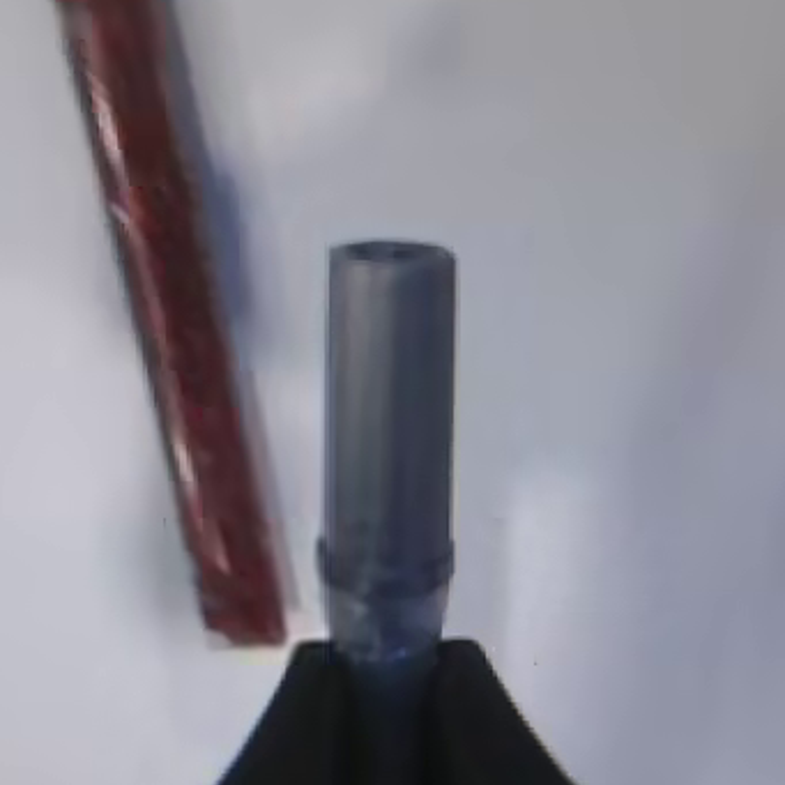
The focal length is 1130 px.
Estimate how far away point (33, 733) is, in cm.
20.2
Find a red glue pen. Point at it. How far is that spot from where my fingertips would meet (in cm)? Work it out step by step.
Where the fingertips would meet: pixel (380, 673), depth ~ 12.1 cm
Red glue pen: pixel (159, 277), depth ~ 16.9 cm
Forward = object depth - fingertip depth = 16.9 - 12.1 = 4.8 cm
Right of the fingertips ~ -3.4 cm
Down from the fingertips ~ -4.9 cm
Total distance = sqrt(forward**2 + right**2 + down**2) = sqrt(4.8**2 + (-3.4)**2 + (-4.9)**2) = 7.7 cm
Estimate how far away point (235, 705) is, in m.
0.199
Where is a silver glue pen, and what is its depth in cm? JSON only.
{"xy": [387, 447], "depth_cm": 10.4}
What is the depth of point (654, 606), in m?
0.191
